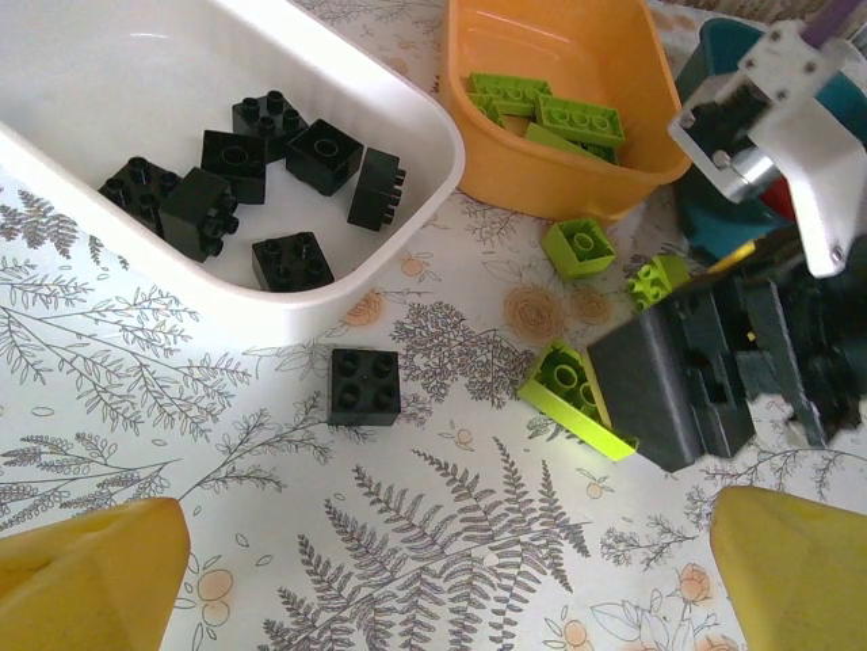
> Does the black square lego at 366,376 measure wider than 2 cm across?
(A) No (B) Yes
B
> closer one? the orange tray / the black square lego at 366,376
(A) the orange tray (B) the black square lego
B
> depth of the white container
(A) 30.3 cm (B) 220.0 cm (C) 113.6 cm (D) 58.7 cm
A
